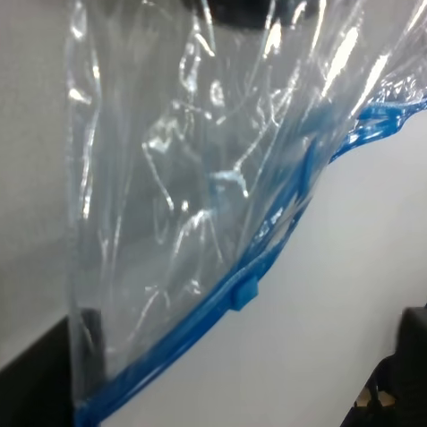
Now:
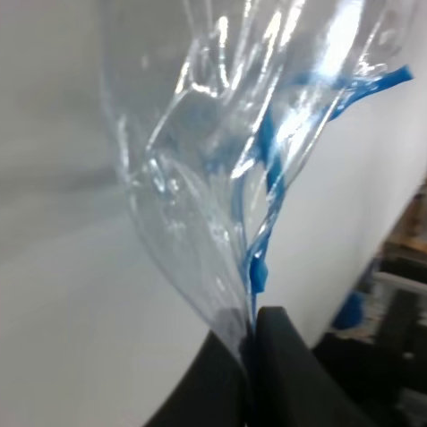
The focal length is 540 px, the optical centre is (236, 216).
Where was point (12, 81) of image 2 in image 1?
[108, 102]
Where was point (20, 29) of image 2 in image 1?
[113, 52]
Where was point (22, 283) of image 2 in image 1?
[118, 293]
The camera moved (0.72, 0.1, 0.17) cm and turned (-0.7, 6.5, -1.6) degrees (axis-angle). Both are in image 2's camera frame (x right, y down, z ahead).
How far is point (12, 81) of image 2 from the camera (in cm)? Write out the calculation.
Same point in image 1: (108, 102)
Lens distortion: small
With the camera's turn undone = (108, 102) rotated by (0.7, -6.5, 1.6) degrees = (44, 87)
Parallax in x = 44 - 12 = 32 px
Pixels from centre = 44 - 236 = -192 px
Depth = (focal length · move right - pixels from centre · move ahead) / parallax = (540 · 0.72 - (-192) · 0.17) / 32 = (388.8 - (-32.64)) / 32 = 421.44 / 32 = 13.2 cm
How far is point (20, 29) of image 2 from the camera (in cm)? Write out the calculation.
Same point in image 1: (113, 52)
Lens distortion: small
With the camera's turn undone = (113, 52) rotated by (0.7, -6.5, 1.6) degrees = (51, 35)
Parallax in x = 51 - 20 = 31 px
Pixels from centre = 51 - 236 = -185 px
Depth = (focal length · move right - pixels from centre · move ahead) / parallax = (540 · 0.72 - (-185) · 0.17) / 31 = (388.8 - (-31.45)) / 31 = 420.25 / 31 = 13.6 cm
